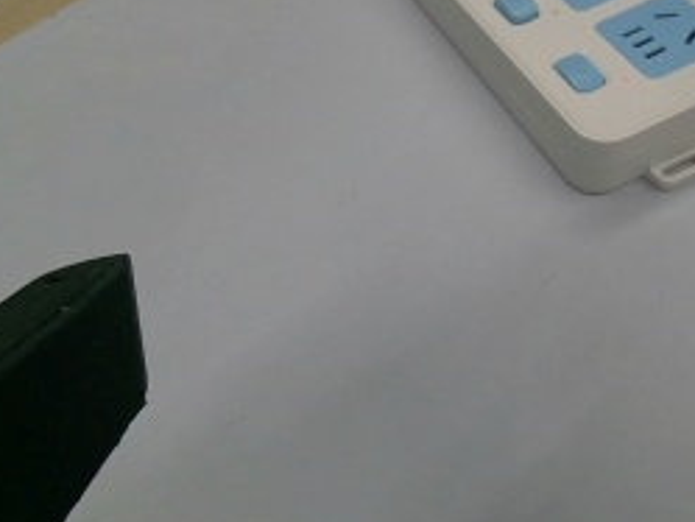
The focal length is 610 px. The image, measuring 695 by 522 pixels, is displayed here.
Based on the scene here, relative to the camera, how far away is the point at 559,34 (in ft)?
0.702

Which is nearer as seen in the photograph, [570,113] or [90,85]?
[570,113]

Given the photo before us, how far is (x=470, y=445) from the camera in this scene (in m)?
0.176

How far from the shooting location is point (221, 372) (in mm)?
208

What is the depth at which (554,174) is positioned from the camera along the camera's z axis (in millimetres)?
218

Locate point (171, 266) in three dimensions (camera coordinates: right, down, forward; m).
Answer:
(-0.066, 0.002, 0.237)

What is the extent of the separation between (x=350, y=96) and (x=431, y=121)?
40 mm

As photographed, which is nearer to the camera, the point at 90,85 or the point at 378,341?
the point at 378,341

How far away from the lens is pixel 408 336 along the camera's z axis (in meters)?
0.199

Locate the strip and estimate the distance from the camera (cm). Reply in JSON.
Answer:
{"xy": [584, 46], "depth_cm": 20.8}

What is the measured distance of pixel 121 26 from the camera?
33.0cm

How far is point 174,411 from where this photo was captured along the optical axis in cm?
20.5

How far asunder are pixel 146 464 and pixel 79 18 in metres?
0.259

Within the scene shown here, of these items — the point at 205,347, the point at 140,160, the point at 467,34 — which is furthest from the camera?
the point at 140,160

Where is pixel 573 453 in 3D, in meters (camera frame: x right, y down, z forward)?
(0.065, 0.055, 0.168)

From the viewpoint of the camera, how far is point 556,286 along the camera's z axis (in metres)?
0.195

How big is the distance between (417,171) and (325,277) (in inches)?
2.19
